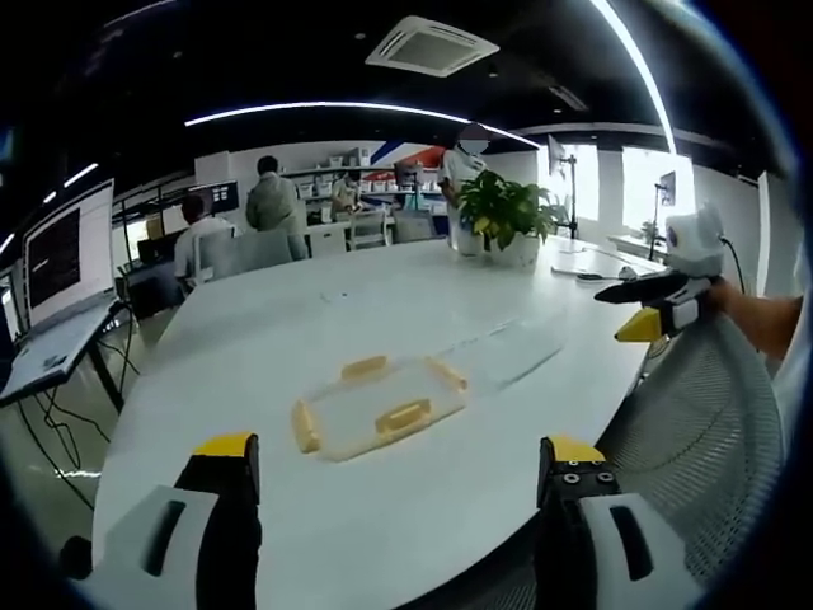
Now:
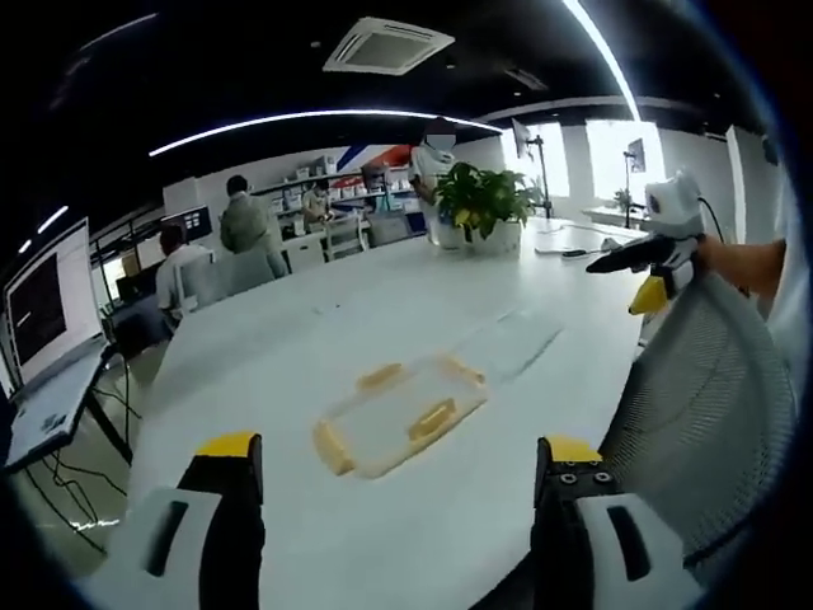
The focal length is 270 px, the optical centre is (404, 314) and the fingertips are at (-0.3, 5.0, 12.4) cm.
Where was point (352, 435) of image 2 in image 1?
[325, 419]
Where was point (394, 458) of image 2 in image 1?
[360, 446]
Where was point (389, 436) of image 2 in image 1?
[359, 425]
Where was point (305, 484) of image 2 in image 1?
[272, 457]
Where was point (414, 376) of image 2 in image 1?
[396, 372]
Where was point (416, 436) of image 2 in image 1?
[383, 429]
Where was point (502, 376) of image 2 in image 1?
[494, 385]
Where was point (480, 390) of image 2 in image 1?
[460, 397]
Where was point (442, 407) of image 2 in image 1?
[415, 405]
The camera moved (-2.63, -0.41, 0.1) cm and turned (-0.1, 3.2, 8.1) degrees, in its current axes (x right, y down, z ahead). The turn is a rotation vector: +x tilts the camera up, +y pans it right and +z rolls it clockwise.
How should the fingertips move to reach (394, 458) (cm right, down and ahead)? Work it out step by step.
Same point in image 1: (360, 446)
Lens distortion: small
Corrected for the turn = (360, 446) rotated by (0.1, -3.2, -8.1) degrees = (364, 453)
Parallax in x = 364 - 394 = -30 px
Pixels from centre = 364 - 404 = -40 px
Depth = (focal length · move right - pixels from centre · move ahead) / parallax = (270 · (-2.63) - (-40) · 0.1) / (-30) = (-710.1 - (-4)) / (-30) = -706.1 / (-30) = 23.5 cm
Right of the camera ≈ -0.9 cm
Down from the camera ≈ 13.9 cm
From the fingertips = (right, down, depth) - fingertips = (-0.9, 13.9, 23.5) - (-0.3, 5.0, 12.4) = (-0.6, 8.9, 11.1) cm
Would the fingertips close on that exact spot? no
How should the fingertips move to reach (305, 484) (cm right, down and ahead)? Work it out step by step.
Same point in image 1: (272, 457)
Lens distortion: too large to triangulate
Estimated depth ≈ 21.0 cm
Right of the camera ≈ -9.5 cm
Down from the camera ≈ 16.5 cm
From the fingertips = (right, down, depth) - fingertips = (-9.5, 16.5, 21.0) - (-0.3, 5.0, 12.4) = (-9.2, 11.5, 8.6) cm
Would the fingertips close on that exact spot? no
